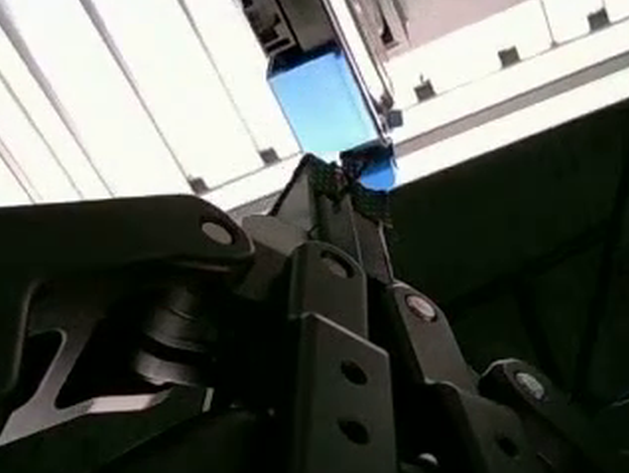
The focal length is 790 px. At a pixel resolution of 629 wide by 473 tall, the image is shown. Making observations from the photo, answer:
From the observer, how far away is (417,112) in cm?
37.1

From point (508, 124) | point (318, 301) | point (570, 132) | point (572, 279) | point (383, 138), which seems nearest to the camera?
point (318, 301)

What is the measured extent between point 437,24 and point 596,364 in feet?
4.129

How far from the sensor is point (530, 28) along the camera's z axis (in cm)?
35.0

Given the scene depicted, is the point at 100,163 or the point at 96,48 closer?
the point at 96,48

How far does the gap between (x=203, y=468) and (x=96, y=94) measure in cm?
31.8

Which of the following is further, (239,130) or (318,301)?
(239,130)

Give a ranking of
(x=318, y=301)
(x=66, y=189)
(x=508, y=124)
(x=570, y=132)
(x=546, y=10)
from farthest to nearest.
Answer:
(x=570, y=132) > (x=66, y=189) > (x=508, y=124) > (x=546, y=10) > (x=318, y=301)

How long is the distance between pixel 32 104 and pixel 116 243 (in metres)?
0.302

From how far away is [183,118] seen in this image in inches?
14.77

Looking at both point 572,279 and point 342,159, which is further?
point 572,279

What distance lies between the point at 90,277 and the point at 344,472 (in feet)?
0.127

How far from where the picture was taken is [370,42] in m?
0.209

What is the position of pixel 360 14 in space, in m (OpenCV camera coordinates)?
(0.012, -0.058, 0.209)

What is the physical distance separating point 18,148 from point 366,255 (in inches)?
11.53

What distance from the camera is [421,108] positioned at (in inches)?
14.60

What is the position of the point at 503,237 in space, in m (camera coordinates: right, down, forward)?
(0.315, 0.003, 1.334)

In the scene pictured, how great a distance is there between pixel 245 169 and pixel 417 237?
976 mm

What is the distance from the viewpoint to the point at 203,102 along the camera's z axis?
37.1 centimetres

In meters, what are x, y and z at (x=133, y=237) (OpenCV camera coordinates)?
(-0.024, 0.000, 0.102)

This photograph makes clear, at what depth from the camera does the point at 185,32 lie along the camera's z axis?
0.354 metres

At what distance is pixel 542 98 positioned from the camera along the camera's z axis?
0.366 meters

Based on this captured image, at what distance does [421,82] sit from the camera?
1.203 ft
